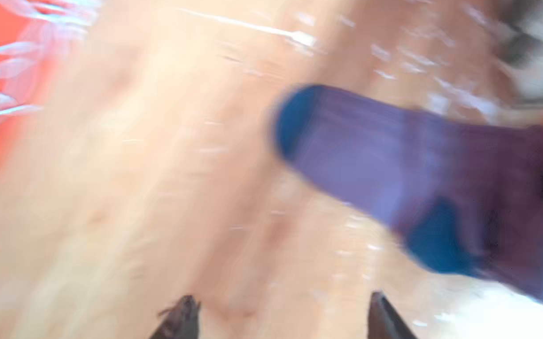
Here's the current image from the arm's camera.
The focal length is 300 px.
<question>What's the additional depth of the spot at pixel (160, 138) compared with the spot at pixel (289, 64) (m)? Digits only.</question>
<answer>0.057</answer>
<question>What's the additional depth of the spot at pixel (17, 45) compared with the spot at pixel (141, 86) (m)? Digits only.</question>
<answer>0.058</answer>
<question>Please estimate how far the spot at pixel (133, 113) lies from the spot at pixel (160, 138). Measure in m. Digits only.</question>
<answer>0.059</answer>
